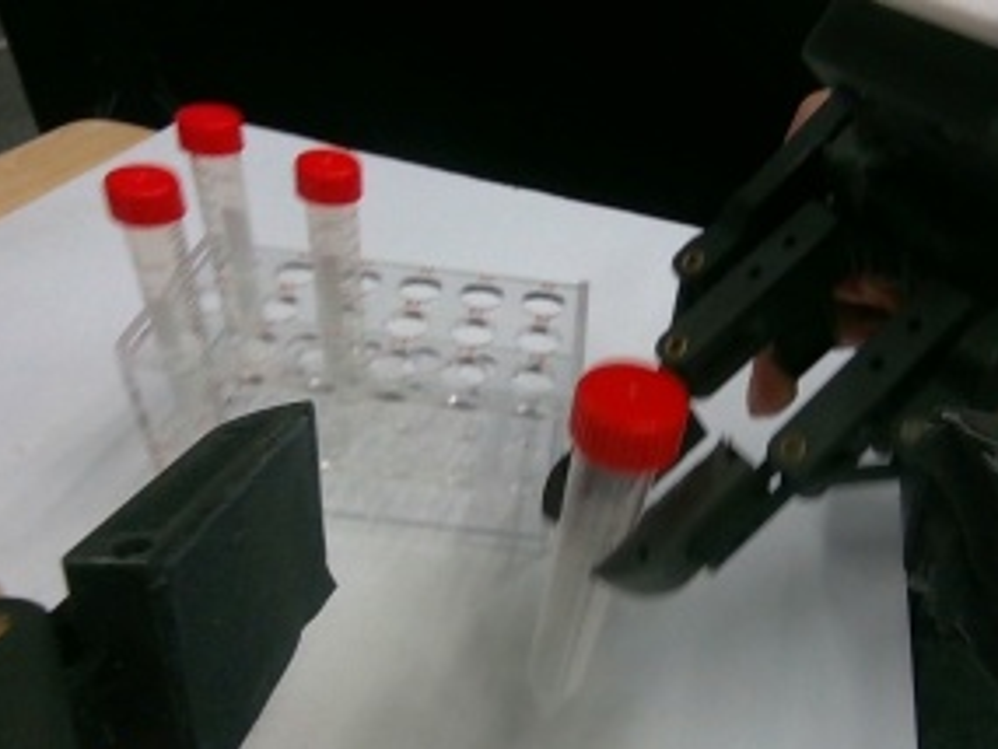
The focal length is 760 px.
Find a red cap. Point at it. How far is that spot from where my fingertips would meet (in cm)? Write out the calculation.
Where the fingertips would meet: at (611, 471), depth ≈ 11.4 cm
Red cap: at (632, 404), depth ≈ 13.7 cm
Ahead = object depth - fingertip depth = 13.7 - 11.4 = 2.3 cm
Right of the fingertips ≈ 0.6 cm
Down from the fingertips ≈ -1.1 cm
Total distance = √(ahead² + right² + down²) = √(2.3² + 0.6² + (-1.1)²) = 2.6 cm
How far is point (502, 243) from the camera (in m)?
0.463
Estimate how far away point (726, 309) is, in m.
0.172
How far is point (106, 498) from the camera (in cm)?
29.3
